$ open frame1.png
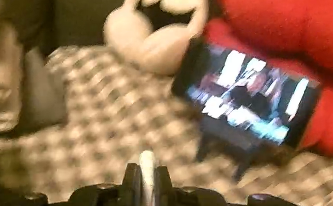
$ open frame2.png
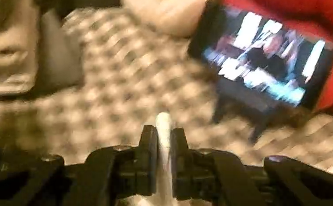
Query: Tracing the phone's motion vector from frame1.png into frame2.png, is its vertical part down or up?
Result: up
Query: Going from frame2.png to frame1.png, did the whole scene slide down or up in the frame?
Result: down
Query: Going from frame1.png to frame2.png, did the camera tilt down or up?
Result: down
